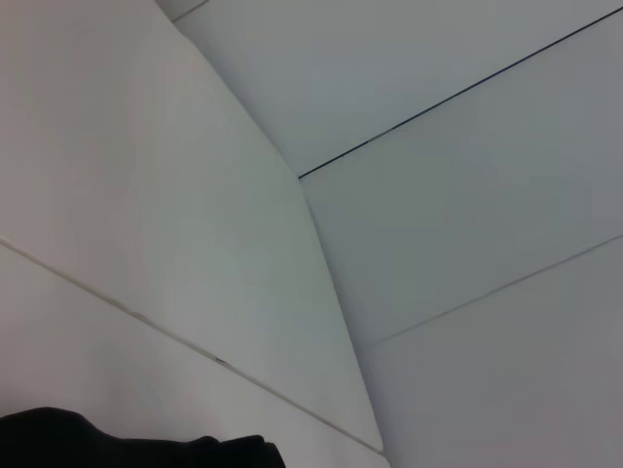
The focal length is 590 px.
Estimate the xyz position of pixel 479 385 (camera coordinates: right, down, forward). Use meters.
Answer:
(0.264, 0.223, 0.902)

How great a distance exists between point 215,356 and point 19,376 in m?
0.225

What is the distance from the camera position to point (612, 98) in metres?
1.025

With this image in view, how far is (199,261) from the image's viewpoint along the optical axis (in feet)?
1.908

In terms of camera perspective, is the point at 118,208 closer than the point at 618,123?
Yes

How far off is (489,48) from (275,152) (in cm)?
43.7

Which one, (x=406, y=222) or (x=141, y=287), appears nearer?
(x=141, y=287)

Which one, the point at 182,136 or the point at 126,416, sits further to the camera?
the point at 182,136

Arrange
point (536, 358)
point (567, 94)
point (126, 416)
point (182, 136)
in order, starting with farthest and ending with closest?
point (567, 94), point (536, 358), point (182, 136), point (126, 416)

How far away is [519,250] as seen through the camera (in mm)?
973

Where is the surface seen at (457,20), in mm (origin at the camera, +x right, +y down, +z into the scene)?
(267, -381, 1051)

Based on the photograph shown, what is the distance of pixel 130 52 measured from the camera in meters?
0.675

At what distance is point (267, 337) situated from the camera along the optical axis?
2.156 feet

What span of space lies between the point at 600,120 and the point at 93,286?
0.917m

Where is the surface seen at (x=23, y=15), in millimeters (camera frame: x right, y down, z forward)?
(-229, -182, 488)

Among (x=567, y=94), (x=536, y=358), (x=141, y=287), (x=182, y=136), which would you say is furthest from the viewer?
(x=567, y=94)

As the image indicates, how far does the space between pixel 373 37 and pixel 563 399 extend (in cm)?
65.8

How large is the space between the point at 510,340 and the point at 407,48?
1.764ft

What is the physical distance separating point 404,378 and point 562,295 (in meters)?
0.273

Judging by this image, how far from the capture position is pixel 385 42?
3.453ft

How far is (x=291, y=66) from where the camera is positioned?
105.1 cm

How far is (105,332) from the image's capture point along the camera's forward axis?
15.58 inches

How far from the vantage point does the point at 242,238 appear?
2.400 ft
